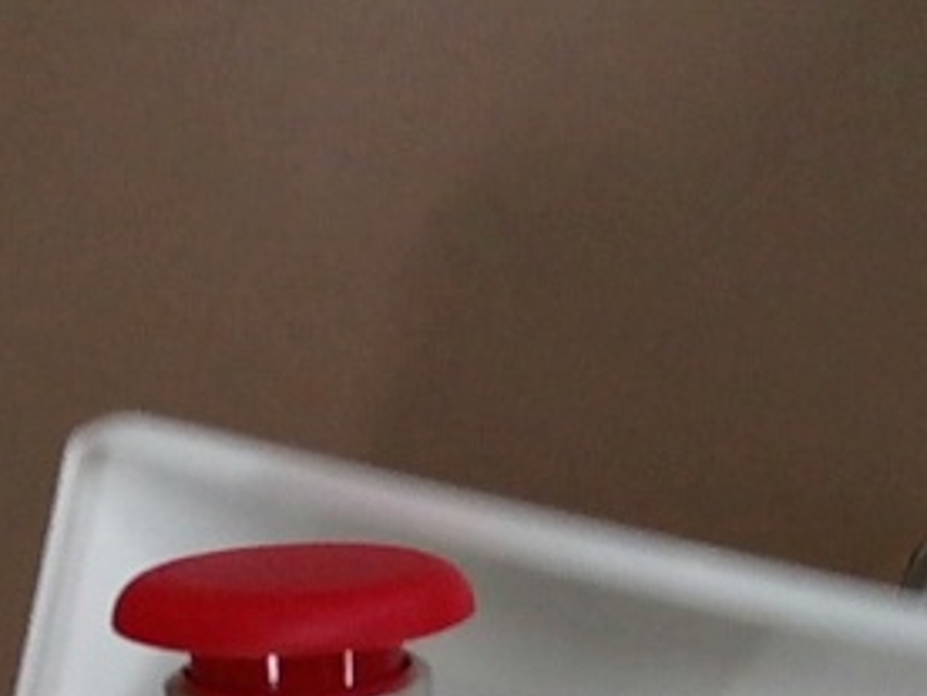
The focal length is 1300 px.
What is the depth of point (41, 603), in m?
0.182
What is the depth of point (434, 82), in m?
0.335
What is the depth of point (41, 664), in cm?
18.2
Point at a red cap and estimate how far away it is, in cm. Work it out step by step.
Position in the image: (283, 623)
Endpoints: (130, 637), (468, 612)
Size in the image = sqrt((468 - 130)^2 + (637 - 612)^2) = 339 px
Physical size: about 3.6 cm
Depth = focal length * physical size / size in the image = 1300 * 3.6 / 339 = 13.8 cm
